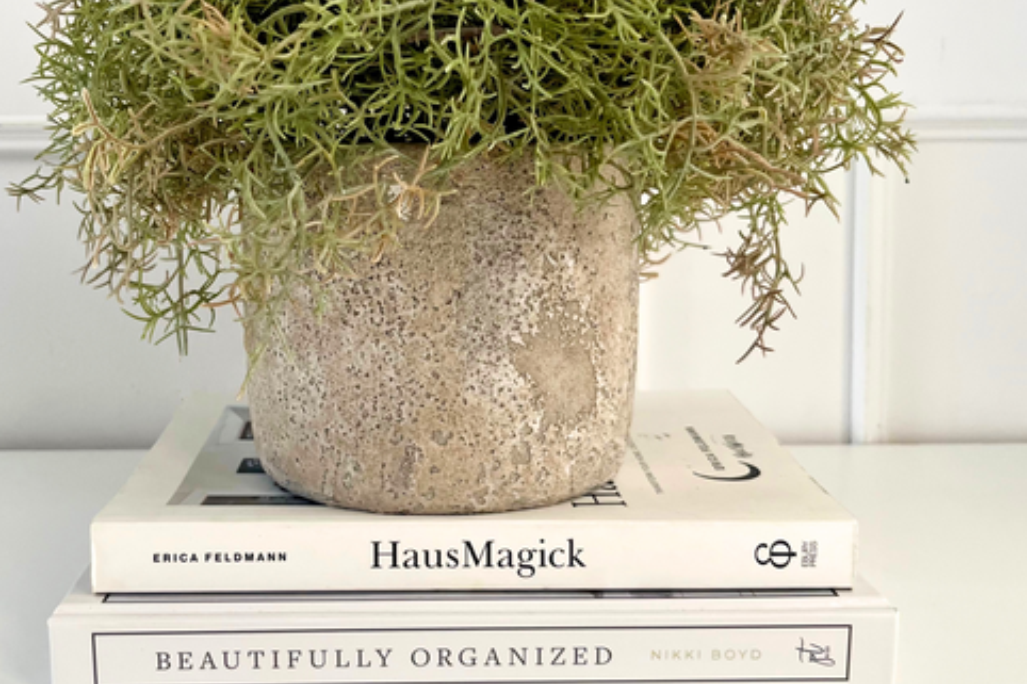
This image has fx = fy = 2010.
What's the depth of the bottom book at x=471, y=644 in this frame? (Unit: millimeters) Estimated at 572 millimeters.
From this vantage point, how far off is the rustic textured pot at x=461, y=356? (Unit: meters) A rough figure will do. Somewhere near 0.57 meters.
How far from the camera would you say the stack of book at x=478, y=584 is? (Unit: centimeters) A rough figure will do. Approximately 58 centimeters.
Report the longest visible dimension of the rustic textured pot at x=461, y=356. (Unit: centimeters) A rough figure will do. Looks like 12 centimeters.
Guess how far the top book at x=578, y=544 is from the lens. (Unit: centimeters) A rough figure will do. Estimated at 58 centimeters.
